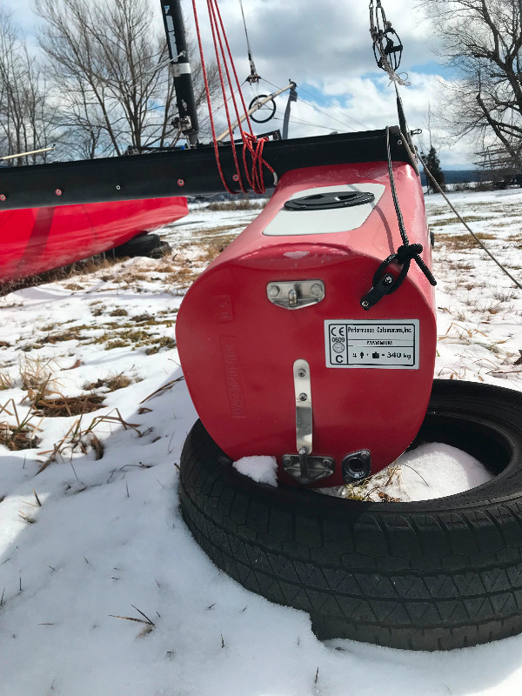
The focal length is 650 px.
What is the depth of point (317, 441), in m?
0.770
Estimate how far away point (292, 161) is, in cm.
106.0
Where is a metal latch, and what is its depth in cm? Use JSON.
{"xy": [304, 433], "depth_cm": 75.9}
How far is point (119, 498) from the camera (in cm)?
93.8
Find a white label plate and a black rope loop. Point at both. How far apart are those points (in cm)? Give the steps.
White label plate: pixel (372, 344), depth ≈ 69.9 cm
Black rope loop: pixel (405, 264), depth ≈ 65.6 cm
Gap in the image plane ≈ 8.5 cm
Depth gap = 69.9 - 65.6 = 4.3 cm
Straight-line distance = √(gap in the image plane² + depth gap²) = √(8.5² + 4.3²) = 9.5 cm
